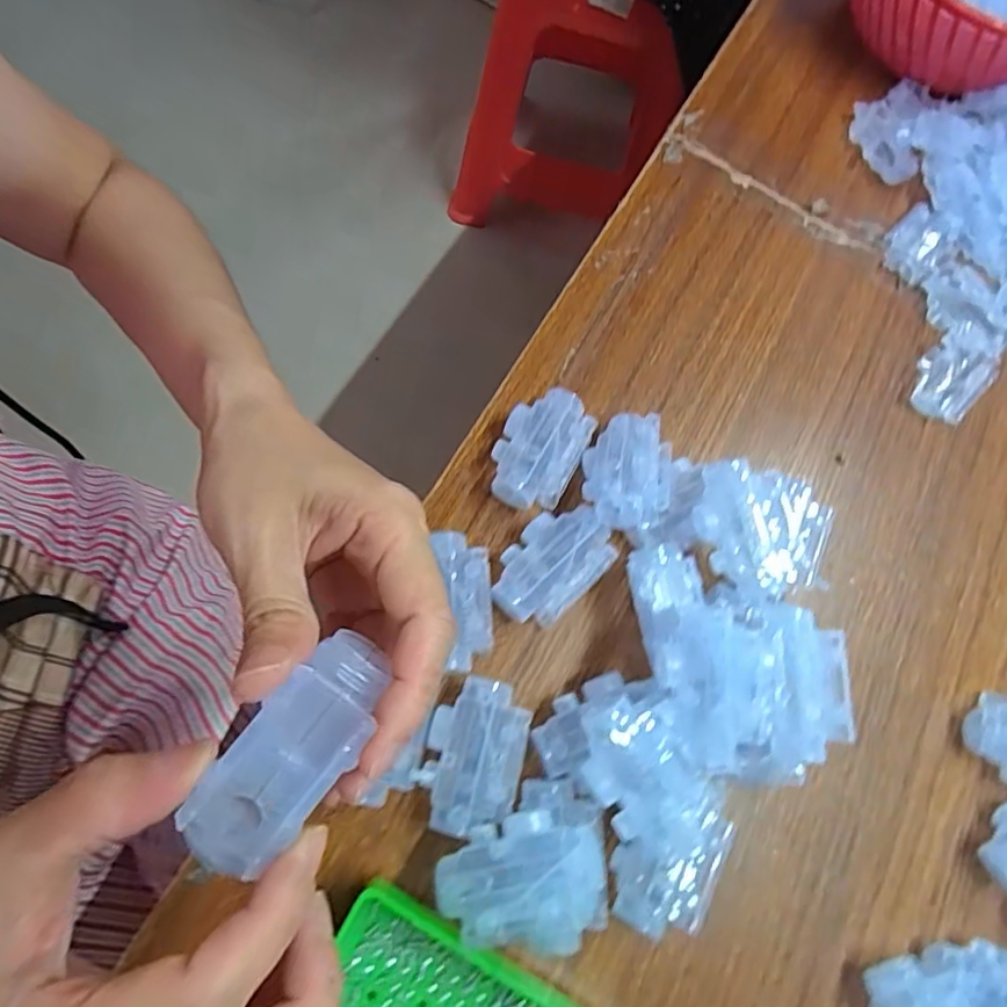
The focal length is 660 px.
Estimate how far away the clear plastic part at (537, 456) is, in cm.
37.0
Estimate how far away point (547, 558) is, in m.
0.34
